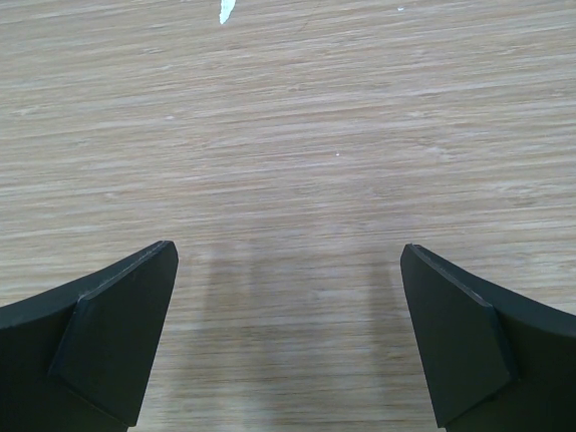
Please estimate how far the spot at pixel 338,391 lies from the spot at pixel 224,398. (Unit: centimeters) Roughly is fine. 5 cm.
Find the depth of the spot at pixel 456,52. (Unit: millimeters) 227 mm.
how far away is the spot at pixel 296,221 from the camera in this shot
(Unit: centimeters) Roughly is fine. 20 cm.
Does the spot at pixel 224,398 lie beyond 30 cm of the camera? No.
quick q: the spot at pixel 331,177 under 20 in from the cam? Yes.
